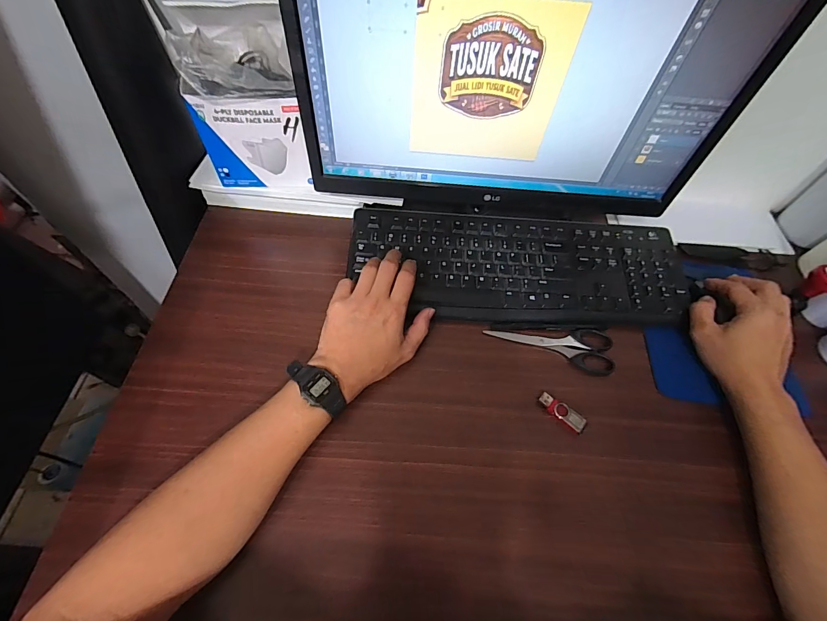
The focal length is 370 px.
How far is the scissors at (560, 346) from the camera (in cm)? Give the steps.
Opposite edges: (486, 329), (608, 375)
Real size parallel to the image plane ≈ 15.7 cm
Size in the image = √((608 - 486)² + (375 - 329)²) = 130 px
Depth = focal length × real size / size in the image = 370 × 15.7 / 130 = 44.7 cm
